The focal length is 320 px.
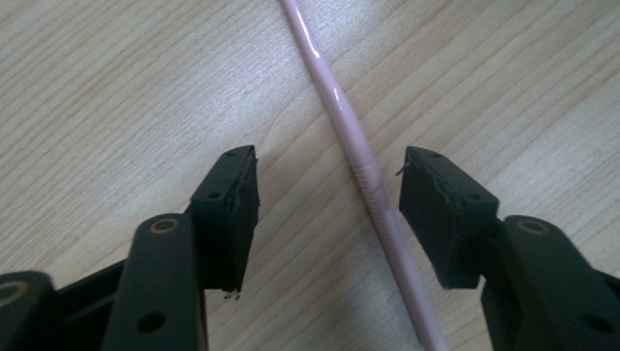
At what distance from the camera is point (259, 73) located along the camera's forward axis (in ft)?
0.391

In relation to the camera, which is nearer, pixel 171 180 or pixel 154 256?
pixel 154 256

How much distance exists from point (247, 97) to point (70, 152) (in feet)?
0.229

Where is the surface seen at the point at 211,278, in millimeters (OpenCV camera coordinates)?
(-24, 25, 78)

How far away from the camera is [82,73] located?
4.56 inches

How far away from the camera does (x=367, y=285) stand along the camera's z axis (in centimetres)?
13.0

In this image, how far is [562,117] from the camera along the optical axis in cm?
12.7

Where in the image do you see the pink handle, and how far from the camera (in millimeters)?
[366, 179], 123 millimeters

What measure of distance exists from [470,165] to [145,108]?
128 millimetres

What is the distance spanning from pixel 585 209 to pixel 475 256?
93mm

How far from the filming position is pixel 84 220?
122mm

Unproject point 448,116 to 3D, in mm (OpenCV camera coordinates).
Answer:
(54, -23, 125)

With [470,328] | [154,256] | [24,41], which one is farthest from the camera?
[470,328]

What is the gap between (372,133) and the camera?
12.4 cm

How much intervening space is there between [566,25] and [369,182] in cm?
9.9

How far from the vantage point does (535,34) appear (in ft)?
0.404

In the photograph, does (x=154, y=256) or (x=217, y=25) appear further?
(x=217, y=25)

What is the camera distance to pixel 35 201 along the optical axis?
12.0 cm
